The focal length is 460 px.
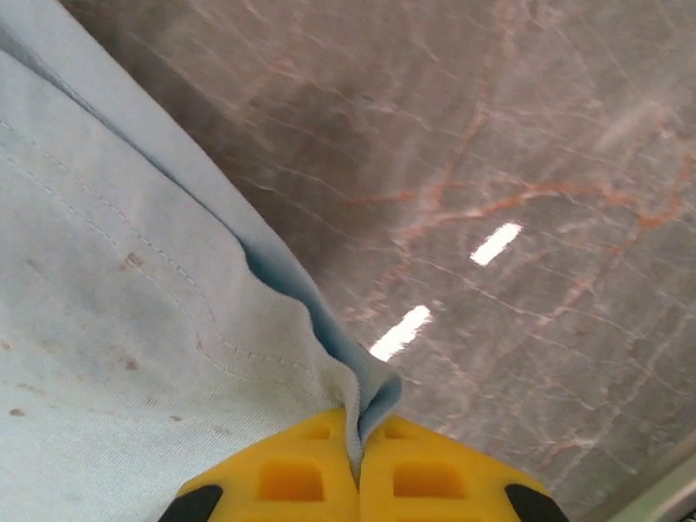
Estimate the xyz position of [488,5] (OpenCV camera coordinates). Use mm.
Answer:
(39, -71, 125)

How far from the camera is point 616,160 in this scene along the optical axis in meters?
0.139

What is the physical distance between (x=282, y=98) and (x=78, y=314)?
8.9cm

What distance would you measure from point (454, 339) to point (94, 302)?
0.113 meters

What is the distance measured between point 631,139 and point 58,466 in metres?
0.214

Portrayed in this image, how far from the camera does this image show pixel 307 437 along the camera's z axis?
78 millimetres

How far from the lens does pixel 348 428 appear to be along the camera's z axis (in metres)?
0.081

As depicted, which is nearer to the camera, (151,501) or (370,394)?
(370,394)

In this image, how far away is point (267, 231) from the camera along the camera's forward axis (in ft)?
0.432

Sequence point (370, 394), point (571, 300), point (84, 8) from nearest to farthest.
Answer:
point (370, 394), point (84, 8), point (571, 300)

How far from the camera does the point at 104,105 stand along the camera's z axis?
12.8 centimetres

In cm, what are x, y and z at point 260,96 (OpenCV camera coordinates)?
(-2.4, -4.6, 12.8)

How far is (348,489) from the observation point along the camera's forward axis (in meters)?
0.063

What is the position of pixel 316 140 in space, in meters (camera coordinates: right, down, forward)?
(-0.009, -0.035, 0.132)

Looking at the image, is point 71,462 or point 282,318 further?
point 71,462

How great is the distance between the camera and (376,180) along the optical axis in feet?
0.448

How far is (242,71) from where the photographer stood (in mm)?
126

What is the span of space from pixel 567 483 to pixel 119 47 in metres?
0.209

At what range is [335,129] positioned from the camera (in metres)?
0.132

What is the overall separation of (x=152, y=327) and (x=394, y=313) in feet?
0.244

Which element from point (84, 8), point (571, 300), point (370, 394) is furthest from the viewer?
point (571, 300)

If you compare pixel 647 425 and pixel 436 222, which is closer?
pixel 436 222

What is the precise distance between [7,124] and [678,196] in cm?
20.2
